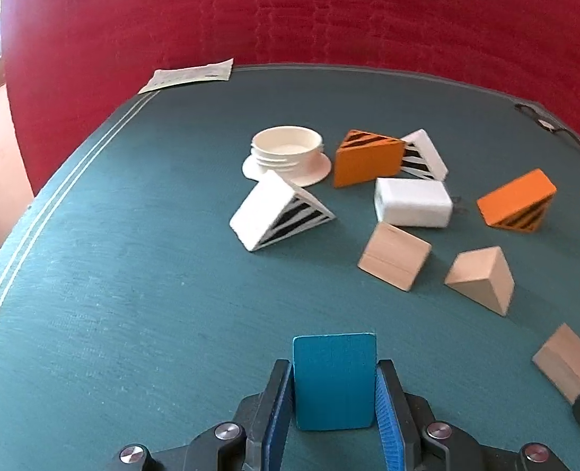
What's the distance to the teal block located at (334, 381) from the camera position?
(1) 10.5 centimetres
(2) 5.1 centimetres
(1) 10.5 centimetres
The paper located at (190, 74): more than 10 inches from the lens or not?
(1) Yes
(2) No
(1) Yes
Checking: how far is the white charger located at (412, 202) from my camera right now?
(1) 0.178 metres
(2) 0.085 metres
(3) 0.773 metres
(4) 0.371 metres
(1) 0.178 metres
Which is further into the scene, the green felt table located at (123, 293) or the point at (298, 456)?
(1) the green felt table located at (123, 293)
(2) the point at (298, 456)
(1) the green felt table located at (123, 293)
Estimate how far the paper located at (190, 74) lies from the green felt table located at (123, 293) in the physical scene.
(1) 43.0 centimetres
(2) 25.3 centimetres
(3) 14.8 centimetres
(1) 43.0 centimetres
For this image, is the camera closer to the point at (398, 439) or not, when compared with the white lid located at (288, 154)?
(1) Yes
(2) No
(1) Yes
